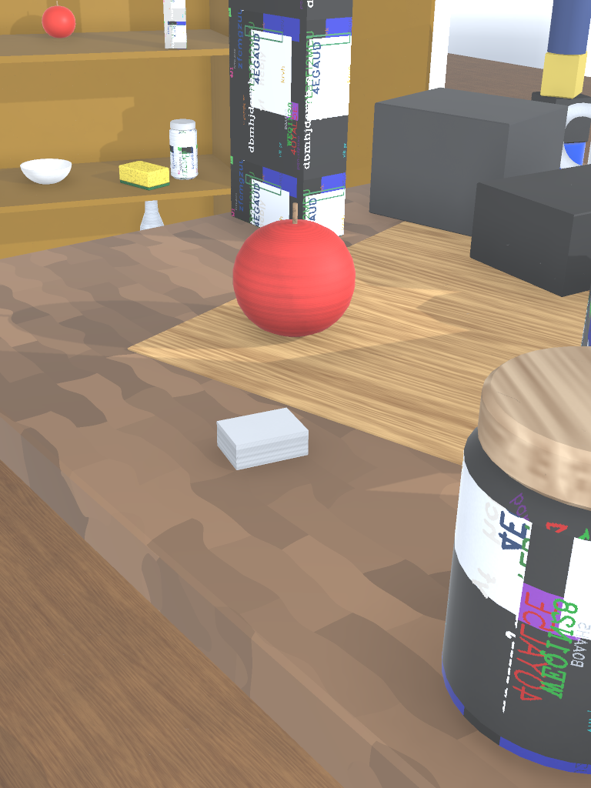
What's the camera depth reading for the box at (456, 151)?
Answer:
Approximately 65.9 cm.
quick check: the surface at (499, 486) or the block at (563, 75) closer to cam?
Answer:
The surface at (499, 486).
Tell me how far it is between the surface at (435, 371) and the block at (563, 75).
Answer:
Approximately 41.5 cm.
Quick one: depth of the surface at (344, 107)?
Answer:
Approximately 63.5 cm.
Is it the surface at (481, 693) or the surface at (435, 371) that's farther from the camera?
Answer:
The surface at (435, 371).
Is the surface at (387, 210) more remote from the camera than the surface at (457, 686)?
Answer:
Yep.
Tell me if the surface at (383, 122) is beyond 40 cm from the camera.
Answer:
Yep.
